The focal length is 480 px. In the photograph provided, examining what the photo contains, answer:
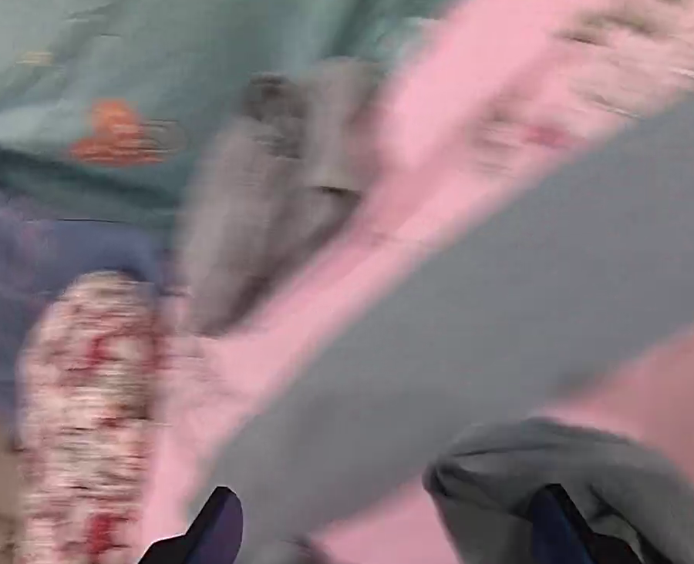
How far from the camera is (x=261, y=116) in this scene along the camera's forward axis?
1.150 feet

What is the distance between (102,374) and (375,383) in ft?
1.77

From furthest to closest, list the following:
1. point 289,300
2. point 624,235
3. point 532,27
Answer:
1. point 289,300
2. point 532,27
3. point 624,235

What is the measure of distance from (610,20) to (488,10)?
0.11 meters

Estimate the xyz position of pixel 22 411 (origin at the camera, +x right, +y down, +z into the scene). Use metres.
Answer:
(-1.174, 0.392, 1.367)

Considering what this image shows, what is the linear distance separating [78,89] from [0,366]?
1163mm

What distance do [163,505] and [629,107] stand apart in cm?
63.0

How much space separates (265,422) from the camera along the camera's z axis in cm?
37.1

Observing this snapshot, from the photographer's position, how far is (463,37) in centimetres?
32.8

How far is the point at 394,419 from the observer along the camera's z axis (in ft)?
0.84

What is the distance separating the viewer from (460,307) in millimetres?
256

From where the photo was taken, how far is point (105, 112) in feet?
1.80

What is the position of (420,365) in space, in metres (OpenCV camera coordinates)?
(0.041, 0.046, 0.261)

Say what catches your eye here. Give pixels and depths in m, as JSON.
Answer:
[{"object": "pant leg", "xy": [552, 299], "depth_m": 0.209}]

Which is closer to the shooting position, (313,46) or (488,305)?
(488,305)

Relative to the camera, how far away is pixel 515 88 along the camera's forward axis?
276 mm

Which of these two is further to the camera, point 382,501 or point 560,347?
point 382,501

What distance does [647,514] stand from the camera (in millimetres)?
112
